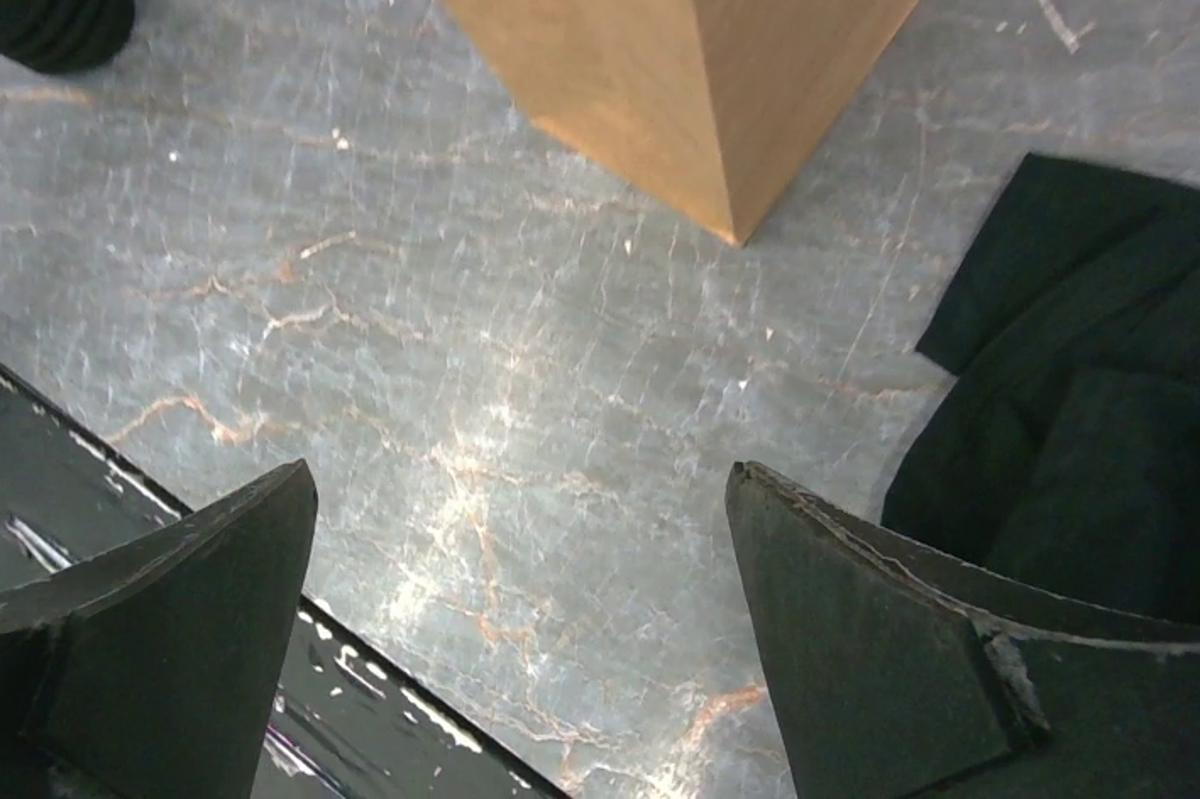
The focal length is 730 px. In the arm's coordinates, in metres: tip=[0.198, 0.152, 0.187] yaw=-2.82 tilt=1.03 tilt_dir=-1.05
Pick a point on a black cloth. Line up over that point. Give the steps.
Black cloth: pixel (1070, 478)
Where the gripper would land: (647, 475)
Error right in the image ~ 0.143 m
Error up in the image ~ 0.000 m
Image right, in the arm's axes = (cos(yaw), sin(yaw)) = (cos(-2.82), sin(-2.82)) = (-0.949, -0.316)
Image up, in the arm's axes = (-sin(yaw), cos(yaw)) = (0.316, -0.949)
Move = error right * image right + error up * image up = 0.143 * (-0.949, -0.316) + 0.000 * (0.316, -0.949) = (-0.136, -0.045) m
Target = tip + move = (0.198, 0.152) + (-0.136, -0.045) = (0.062, 0.107) m
Length of the move = sqrt((-0.136)**2 + (-0.045)**2) = 0.143 m
Lined up to begin with (within 0.02 m)? 0.143 >= 0.02, so no
